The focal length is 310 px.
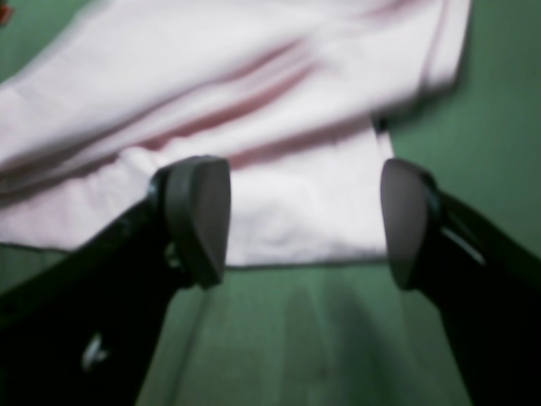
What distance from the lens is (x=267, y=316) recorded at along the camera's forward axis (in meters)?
0.18

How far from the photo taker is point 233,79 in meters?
0.24

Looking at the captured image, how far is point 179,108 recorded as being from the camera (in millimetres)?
256

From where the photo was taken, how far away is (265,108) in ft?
0.73

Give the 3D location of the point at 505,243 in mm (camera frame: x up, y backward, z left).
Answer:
(-9, -62, -52)

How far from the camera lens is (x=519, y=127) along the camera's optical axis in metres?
0.14

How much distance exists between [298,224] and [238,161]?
0.217 ft

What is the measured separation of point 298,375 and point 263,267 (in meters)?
0.06

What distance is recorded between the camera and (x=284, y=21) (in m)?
0.23

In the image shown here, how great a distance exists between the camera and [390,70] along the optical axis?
0.18m

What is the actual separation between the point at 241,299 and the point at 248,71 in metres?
0.17

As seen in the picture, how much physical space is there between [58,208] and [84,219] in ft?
0.14

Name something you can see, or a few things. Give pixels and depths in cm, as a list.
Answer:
- t-shirt (260, 113): 22.3 cm

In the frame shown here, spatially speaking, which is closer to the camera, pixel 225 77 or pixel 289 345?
pixel 289 345

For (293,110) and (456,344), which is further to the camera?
(293,110)

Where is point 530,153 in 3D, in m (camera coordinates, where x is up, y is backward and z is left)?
(0.025, -0.138, -0.128)

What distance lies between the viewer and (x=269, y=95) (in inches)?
8.76
